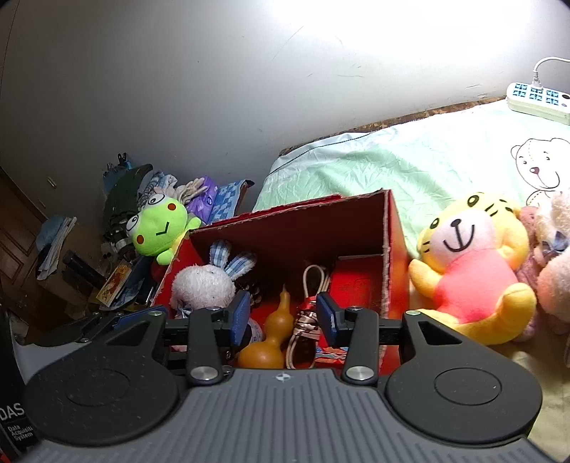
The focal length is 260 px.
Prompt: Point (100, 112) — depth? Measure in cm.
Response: approx. 73.0 cm

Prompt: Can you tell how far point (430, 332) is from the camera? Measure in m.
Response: approx. 0.075 m

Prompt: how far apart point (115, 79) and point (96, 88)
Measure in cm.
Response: approx. 11.6 cm

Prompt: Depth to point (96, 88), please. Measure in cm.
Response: approx. 64.6 cm

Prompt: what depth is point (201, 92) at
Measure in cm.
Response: approx. 62.5 cm

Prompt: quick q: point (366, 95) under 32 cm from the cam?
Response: no

